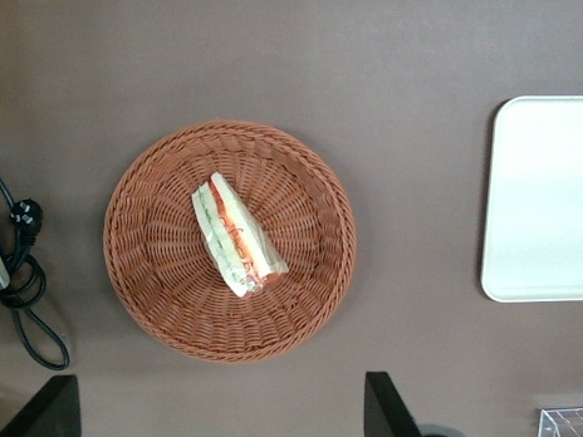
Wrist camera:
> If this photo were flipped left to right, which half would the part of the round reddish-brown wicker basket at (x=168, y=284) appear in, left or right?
Right
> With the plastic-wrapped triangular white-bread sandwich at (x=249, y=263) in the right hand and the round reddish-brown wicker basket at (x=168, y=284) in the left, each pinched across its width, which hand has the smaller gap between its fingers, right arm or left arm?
Right arm
